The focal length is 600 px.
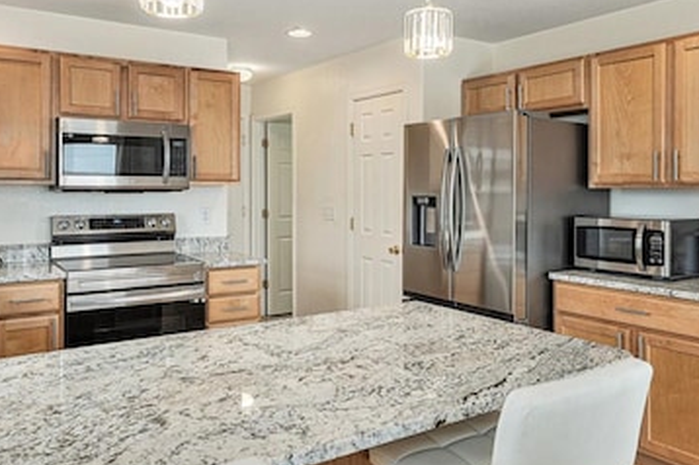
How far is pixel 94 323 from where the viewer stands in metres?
3.12

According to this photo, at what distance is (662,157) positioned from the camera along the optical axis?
308 cm

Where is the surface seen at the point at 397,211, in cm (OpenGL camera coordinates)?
(34, 16, -436)

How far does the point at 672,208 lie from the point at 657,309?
2.67 feet

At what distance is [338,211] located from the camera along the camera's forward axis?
197 inches

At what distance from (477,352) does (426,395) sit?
0.37 metres

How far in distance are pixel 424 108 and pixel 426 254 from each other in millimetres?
1026

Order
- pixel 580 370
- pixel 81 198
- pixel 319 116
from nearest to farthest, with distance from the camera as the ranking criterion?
1. pixel 580 370
2. pixel 81 198
3. pixel 319 116

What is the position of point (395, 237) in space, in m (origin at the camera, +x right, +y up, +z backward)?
(0.33, -0.03, -4.38)

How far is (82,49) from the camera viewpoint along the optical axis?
3.66 m

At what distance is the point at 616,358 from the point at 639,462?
183cm

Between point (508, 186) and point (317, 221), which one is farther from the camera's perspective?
point (317, 221)

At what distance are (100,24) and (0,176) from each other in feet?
3.91

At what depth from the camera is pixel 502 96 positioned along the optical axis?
3852mm

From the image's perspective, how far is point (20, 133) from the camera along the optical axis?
3.22 meters

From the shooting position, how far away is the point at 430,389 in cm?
132

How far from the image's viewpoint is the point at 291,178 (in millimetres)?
6141

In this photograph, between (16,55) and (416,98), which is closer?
(16,55)

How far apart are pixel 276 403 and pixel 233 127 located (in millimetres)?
2920

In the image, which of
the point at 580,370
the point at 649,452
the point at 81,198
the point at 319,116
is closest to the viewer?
the point at 580,370

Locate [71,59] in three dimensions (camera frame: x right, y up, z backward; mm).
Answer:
(-1608, 1000, -3344)

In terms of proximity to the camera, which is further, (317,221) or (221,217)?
(317,221)

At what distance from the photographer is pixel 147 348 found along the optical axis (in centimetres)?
161
